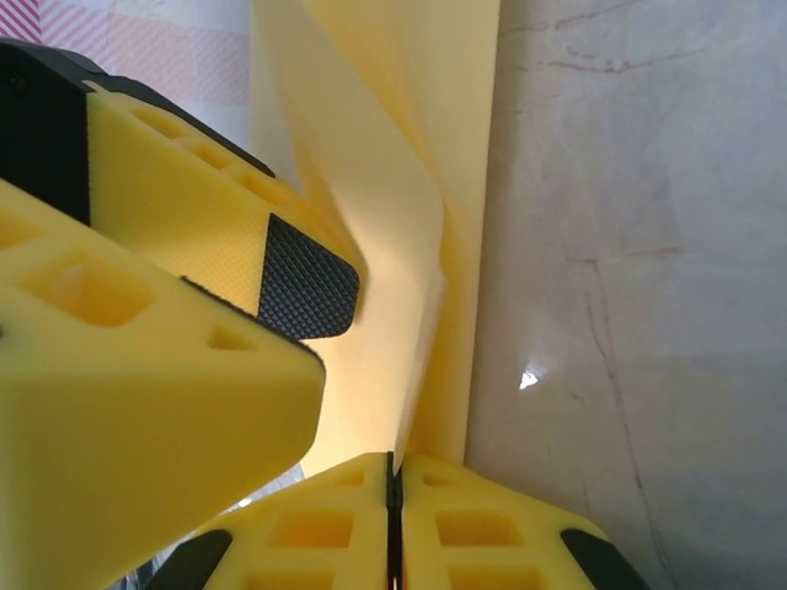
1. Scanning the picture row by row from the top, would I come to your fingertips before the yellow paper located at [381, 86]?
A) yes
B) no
B
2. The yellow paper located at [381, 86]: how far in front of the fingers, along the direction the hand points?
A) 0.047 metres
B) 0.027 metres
B
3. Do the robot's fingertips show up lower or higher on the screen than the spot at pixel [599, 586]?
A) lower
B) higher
B
